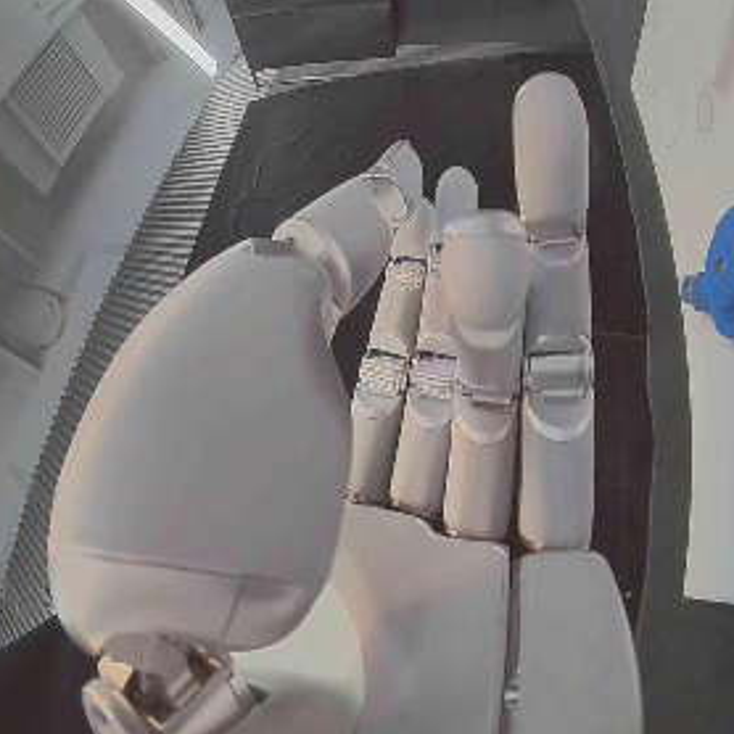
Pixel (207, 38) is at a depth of 1.76 m.
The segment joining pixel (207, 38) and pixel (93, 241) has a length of 1.38 m.
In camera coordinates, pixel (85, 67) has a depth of 1.23 m.
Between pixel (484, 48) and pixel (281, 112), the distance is 0.82 m.
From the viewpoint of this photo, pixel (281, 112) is 1.23 m away.
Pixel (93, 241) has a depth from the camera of 1.33 m.
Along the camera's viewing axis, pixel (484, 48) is 1.09 m out.
